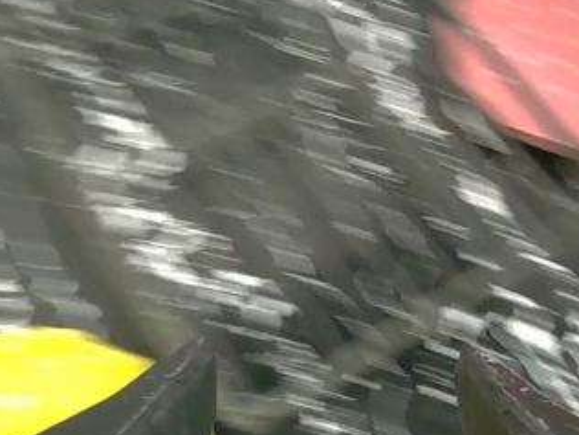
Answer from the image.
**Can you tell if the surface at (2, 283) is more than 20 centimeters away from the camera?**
Yes.

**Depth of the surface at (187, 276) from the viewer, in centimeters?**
About 46.2 centimeters.

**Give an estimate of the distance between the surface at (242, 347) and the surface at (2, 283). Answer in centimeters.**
About 15.3 centimeters.

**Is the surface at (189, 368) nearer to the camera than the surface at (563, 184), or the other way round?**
The surface at (189, 368).

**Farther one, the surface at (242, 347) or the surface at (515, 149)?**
The surface at (515, 149).

